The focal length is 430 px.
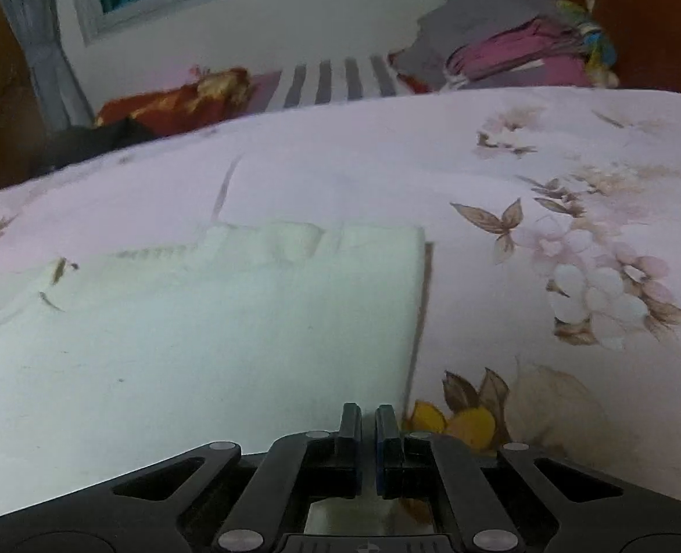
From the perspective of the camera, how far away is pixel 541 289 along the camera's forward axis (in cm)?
21.4

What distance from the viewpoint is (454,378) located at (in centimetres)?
18.5

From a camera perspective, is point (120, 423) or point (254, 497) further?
point (120, 423)

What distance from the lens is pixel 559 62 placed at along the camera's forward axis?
985 millimetres

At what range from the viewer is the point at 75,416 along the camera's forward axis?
18.3 cm

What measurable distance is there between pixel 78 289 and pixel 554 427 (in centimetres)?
29.8

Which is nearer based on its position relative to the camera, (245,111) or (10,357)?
(10,357)

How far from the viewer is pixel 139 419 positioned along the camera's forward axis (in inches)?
7.01

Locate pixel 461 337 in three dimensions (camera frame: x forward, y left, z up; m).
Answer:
(0.201, -0.058, -0.029)

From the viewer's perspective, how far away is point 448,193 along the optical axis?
0.947ft

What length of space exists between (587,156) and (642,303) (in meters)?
0.164

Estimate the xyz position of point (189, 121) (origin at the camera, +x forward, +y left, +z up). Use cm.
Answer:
(106.6, 40.8, 42.3)

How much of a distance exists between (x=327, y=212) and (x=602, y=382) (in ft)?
0.645

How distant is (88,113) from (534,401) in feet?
6.921

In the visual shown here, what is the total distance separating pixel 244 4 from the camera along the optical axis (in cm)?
149.8

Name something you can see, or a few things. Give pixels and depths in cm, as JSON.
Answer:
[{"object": "garment", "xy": [194, 328], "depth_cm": 21.7}]

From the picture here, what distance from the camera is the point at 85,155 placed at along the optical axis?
37.83 inches

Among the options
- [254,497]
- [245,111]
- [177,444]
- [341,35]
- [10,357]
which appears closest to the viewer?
[254,497]
